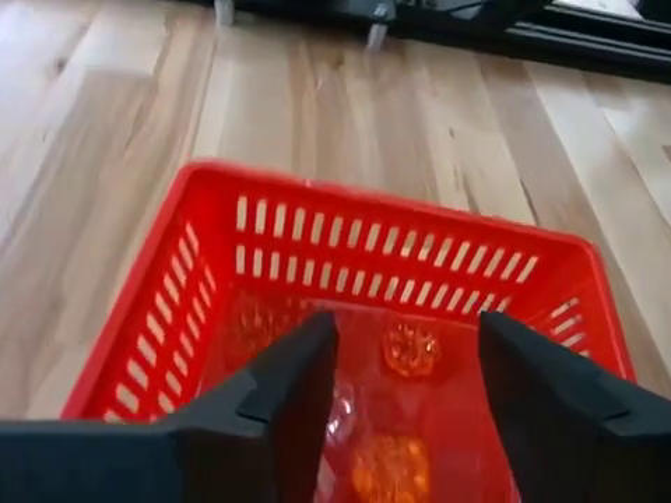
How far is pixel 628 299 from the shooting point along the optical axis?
0.23 m

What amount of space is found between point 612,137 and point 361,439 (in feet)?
0.95

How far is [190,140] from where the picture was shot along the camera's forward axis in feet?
0.81

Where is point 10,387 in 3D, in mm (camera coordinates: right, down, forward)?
(-111, 47, 163)

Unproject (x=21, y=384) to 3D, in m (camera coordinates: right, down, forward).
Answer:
(-0.108, 0.046, 0.164)

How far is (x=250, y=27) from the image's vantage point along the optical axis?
32.5 centimetres

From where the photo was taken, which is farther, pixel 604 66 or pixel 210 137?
pixel 604 66

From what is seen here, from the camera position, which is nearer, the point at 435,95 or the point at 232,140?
the point at 232,140

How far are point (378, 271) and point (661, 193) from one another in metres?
0.23

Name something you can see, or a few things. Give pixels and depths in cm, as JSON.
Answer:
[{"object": "pink-red basket", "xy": [201, 295], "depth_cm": 16.8}]

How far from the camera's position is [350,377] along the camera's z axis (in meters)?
0.18

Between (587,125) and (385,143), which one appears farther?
(587,125)

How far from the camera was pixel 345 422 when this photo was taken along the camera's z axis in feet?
0.55

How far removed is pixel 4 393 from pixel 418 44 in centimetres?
33.3

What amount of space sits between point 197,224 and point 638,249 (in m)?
0.24

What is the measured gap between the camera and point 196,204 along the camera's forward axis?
0.16 m

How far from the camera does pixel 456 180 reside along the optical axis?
26.1cm

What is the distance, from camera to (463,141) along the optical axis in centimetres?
28.5
